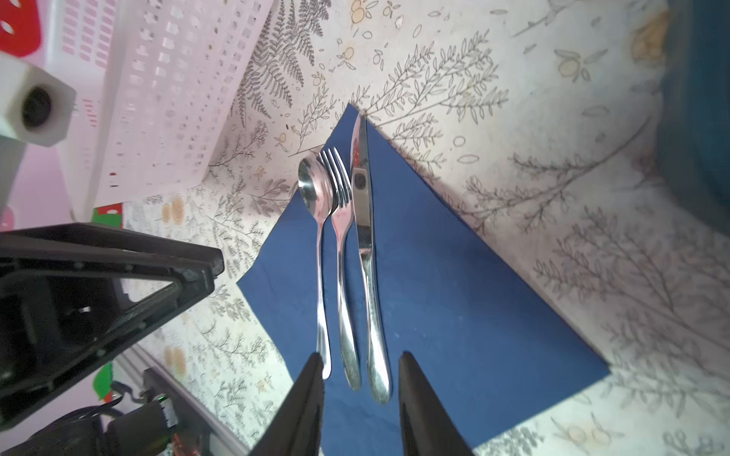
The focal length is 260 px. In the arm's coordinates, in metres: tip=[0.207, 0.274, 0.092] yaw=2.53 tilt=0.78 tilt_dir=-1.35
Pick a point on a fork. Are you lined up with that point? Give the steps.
Fork: at (343, 216)
Going straight down, the gripper lands at: (431, 313)
Error right in the picture: about -0.066 m
Error up in the picture: about 0.058 m
Picture right, in the arm's axes = (cos(yaw), sin(yaw)) = (cos(2.53), sin(2.53)) = (-0.819, 0.574)
Picture up, in the arm's axes = (-sin(yaw), cos(yaw)) = (-0.574, -0.819)
Move = error right * picture right + error up * picture up = -0.066 * (-0.819, 0.574) + 0.058 * (-0.574, -0.819) = (0.021, -0.085) m
Target = tip + move = (0.207, 0.274) + (0.021, -0.085) = (0.228, 0.189) m
Distance to move = sqrt(0.021^2 + (-0.085)^2) = 0.088 m
Lined up (within 0.02 m)? 0.088 >= 0.02, so no
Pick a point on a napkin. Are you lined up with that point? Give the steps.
Napkin: at (503, 358)
Going straight down, the gripper lands at: (431, 313)
Error right in the picture: about 0.038 m
Error up in the picture: about -0.016 m
Picture right, in the arm's axes = (cos(yaw), sin(yaw)) = (cos(2.53), sin(2.53)) = (-0.819, 0.574)
Picture up, in the arm's axes = (-sin(yaw), cos(yaw)) = (-0.574, -0.819)
Move = error right * picture right + error up * picture up = 0.038 * (-0.819, 0.574) + (-0.016) * (-0.574, -0.819) = (-0.022, 0.035) m
Target = tip + move = (0.207, 0.274) + (-0.022, 0.035) = (0.185, 0.309) m
Distance to move = sqrt((-0.022)^2 + 0.035^2) = 0.041 m
Lined up (within 0.02 m)? 0.041 >= 0.02, so no
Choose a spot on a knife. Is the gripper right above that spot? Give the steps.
Knife: at (378, 371)
Going straight down, the gripper lands at: (431, 313)
Error right in the picture: about -0.038 m
Error up in the picture: about -0.044 m
Picture right, in the arm's axes = (cos(yaw), sin(yaw)) = (cos(2.53), sin(2.53)) = (-0.819, 0.574)
Picture up, in the arm's axes = (-sin(yaw), cos(yaw)) = (-0.574, -0.819)
Move = error right * picture right + error up * picture up = -0.038 * (-0.819, 0.574) + (-0.044) * (-0.574, -0.819) = (0.056, 0.014) m
Target = tip + move = (0.207, 0.274) + (0.056, 0.014) = (0.263, 0.288) m
Distance to move = sqrt(0.056^2 + 0.014^2) = 0.058 m
Lined up (within 0.02 m)? 0.058 >= 0.02, so no
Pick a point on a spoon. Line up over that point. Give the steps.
Spoon: at (315, 186)
Going straight down, the gripper lands at: (431, 313)
Error right in the picture: about -0.083 m
Error up in the picture: about 0.078 m
Picture right, in the arm's axes = (cos(yaw), sin(yaw)) = (cos(2.53), sin(2.53)) = (-0.819, 0.574)
Picture up, in the arm's axes = (-sin(yaw), cos(yaw)) = (-0.574, -0.819)
Move = error right * picture right + error up * picture up = -0.083 * (-0.819, 0.574) + 0.078 * (-0.574, -0.819) = (0.023, -0.112) m
Target = tip + move = (0.207, 0.274) + (0.023, -0.112) = (0.230, 0.162) m
Distance to move = sqrt(0.023^2 + (-0.112)^2) = 0.114 m
Lined up already (within 0.02 m)? 0.114 >= 0.02, so no
